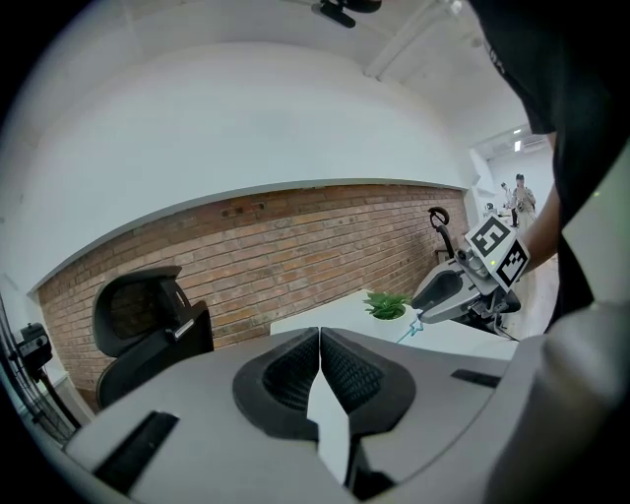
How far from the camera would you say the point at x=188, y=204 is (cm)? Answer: Around 53.8 cm.
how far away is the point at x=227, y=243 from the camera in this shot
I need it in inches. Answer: The depth is 27.0 in.
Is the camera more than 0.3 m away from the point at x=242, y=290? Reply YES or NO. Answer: YES
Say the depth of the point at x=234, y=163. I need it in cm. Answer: Estimated at 58.0 cm.
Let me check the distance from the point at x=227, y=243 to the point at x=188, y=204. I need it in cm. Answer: My estimate is 26.8 cm.
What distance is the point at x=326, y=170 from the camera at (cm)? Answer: Looks like 74.6 cm.
